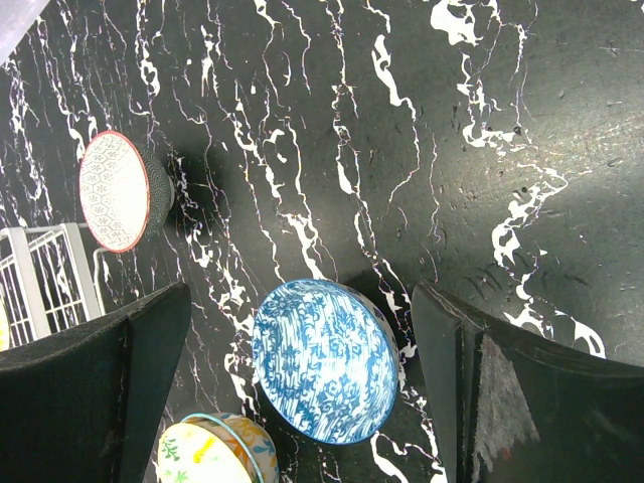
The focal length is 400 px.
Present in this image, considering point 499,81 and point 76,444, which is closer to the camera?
point 76,444

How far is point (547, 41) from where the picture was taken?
8.96 inches

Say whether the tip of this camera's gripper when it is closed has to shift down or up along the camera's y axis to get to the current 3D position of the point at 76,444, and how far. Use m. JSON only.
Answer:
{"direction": "down", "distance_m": 0.022}

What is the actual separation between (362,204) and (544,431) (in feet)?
0.80

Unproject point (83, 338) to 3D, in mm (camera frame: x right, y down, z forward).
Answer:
(-53, 21, 86)

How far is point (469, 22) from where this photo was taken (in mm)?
248

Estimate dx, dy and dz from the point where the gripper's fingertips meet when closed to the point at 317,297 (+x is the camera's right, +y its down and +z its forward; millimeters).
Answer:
(4, 24, 160)

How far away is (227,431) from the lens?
0.34 metres

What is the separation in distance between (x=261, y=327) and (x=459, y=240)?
6.25 inches

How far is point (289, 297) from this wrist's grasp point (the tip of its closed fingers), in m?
0.15

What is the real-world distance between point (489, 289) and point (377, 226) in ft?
0.29

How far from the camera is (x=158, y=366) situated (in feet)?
0.38

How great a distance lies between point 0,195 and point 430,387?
0.79 meters

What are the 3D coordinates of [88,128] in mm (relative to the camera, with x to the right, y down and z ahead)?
(-295, -147, 493)

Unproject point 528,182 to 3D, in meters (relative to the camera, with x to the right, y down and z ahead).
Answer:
(0.126, -0.038, 0.241)

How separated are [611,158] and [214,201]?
316mm

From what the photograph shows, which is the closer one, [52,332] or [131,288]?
[131,288]

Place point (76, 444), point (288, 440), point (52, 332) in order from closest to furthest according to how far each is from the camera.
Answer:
1. point (76, 444)
2. point (288, 440)
3. point (52, 332)

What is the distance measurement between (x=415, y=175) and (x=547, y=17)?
4.63 inches

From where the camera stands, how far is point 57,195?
554 millimetres

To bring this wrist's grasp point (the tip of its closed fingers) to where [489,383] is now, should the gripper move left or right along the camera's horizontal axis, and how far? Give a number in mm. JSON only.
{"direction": "right", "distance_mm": 44}

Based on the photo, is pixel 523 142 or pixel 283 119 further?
pixel 283 119

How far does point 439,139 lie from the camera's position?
267 millimetres

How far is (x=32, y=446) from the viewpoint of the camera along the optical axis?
6.5 cm

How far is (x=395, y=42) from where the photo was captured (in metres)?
0.28

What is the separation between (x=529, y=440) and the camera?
0.07 m

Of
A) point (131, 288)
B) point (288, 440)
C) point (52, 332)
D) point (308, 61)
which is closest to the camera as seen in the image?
point (308, 61)
